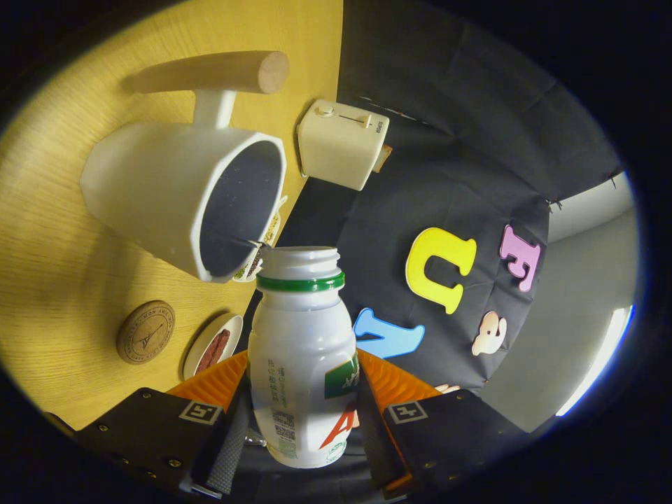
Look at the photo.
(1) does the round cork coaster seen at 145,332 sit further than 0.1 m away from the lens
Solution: Yes
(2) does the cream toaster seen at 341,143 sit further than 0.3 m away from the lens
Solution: Yes
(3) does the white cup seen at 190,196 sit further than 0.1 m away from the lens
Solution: No
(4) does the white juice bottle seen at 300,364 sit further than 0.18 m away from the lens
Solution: No
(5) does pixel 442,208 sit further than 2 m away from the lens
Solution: No
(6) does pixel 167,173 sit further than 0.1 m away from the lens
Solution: No
